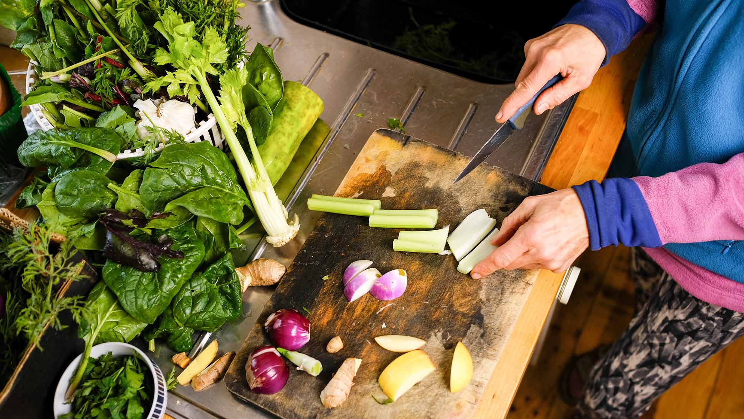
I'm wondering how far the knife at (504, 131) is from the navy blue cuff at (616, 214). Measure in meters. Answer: 0.196 meters
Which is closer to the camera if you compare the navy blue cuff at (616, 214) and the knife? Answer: The navy blue cuff
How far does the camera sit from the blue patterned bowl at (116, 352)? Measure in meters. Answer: 0.798 meters
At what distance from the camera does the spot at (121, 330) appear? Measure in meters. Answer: 0.821 meters
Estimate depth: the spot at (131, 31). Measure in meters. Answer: 0.871 meters
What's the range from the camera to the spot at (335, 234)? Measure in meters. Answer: 0.945 meters
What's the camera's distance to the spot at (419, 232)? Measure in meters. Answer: 0.919 meters
